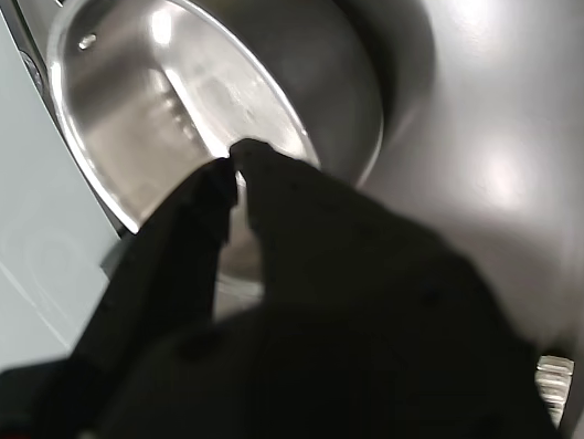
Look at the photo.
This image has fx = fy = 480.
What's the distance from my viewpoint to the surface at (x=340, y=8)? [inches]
9.9 inches.
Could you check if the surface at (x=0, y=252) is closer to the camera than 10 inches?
No.
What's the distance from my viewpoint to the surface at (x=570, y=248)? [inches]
10.4 inches.
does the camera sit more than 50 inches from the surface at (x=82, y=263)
No.
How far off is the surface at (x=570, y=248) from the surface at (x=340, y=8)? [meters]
0.209 meters.
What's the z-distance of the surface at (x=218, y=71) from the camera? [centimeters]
32.7 centimeters.
